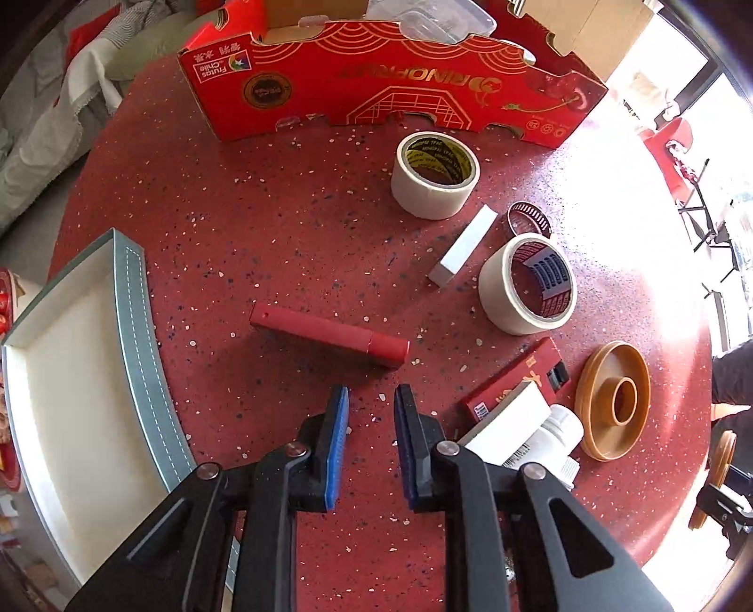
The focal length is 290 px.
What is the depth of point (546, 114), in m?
0.138
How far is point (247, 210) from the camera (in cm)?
14.8
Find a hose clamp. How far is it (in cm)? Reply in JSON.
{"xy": [529, 218], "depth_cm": 16.0}
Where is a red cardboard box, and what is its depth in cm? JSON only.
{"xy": [390, 89], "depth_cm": 13.3}
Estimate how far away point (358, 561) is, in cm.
12.6
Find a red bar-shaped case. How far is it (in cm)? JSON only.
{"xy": [329, 335], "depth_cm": 11.1}
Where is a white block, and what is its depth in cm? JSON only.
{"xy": [464, 247], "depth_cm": 13.1}
